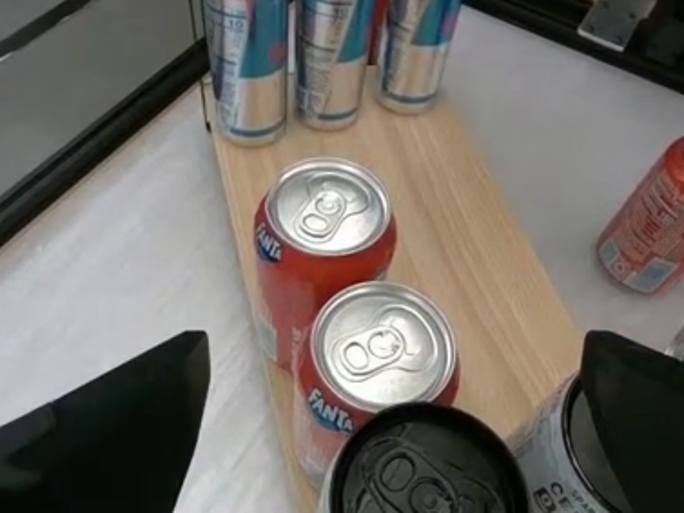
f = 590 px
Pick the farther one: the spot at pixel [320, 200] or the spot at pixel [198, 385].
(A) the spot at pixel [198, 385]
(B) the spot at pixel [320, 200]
B

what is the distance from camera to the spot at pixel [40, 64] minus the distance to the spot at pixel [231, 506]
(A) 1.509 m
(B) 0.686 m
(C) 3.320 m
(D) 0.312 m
A

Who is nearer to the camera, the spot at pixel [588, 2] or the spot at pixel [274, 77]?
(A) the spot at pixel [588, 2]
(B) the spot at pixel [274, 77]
B

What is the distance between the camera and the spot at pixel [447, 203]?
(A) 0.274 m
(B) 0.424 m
B

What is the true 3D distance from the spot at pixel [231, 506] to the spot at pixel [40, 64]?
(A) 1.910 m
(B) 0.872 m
A

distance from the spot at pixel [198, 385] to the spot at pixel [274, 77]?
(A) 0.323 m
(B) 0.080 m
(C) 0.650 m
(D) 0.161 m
A

